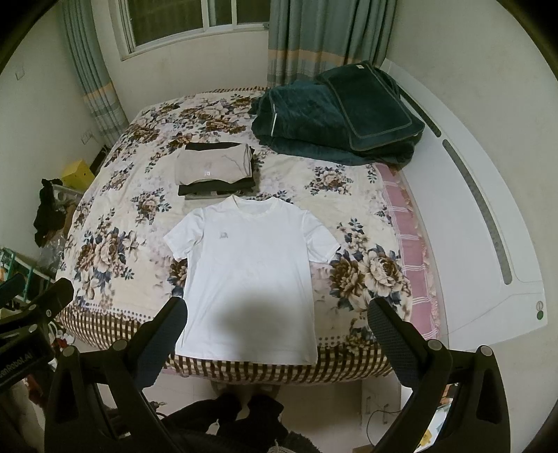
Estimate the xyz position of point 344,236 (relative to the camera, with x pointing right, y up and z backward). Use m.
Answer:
(0.252, 0.002, -0.759)

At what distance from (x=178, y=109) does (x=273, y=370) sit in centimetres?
151.3

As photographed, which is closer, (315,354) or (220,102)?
(315,354)

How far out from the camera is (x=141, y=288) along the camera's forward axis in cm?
64.2

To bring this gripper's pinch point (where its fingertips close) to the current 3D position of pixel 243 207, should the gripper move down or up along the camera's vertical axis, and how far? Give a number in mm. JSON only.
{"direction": "up", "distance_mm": 149}

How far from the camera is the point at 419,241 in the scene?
0.766 meters

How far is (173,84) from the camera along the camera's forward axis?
4.256 feet

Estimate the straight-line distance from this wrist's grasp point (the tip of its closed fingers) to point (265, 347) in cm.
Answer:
52.4

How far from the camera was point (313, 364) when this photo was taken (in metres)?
0.548

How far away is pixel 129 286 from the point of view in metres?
0.639

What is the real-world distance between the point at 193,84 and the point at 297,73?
82.7cm

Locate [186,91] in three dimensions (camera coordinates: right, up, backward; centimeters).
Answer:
(-74.2, 121.0, -137.5)

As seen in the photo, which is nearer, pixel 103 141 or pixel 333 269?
pixel 333 269

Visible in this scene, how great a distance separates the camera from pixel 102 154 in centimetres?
162.7

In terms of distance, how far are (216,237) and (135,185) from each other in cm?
53.0

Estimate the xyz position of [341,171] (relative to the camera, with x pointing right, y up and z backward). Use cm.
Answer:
(29.8, 29.6, -91.3)

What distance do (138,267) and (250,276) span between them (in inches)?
16.72

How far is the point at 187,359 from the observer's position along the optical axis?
551 mm

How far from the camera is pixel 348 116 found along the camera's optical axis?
82.9 centimetres

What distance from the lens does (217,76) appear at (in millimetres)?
1285

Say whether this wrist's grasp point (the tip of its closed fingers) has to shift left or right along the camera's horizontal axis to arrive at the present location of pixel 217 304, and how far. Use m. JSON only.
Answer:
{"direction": "left", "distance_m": 0.178}

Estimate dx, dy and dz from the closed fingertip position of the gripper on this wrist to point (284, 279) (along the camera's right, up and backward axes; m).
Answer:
(0.026, -0.097, -0.538)

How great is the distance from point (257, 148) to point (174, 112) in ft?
2.354

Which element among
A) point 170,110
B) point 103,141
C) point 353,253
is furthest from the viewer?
point 103,141

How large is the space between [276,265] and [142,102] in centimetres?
193.1

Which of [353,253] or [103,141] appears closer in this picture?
[353,253]

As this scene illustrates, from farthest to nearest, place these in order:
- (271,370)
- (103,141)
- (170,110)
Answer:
(103,141) → (170,110) → (271,370)
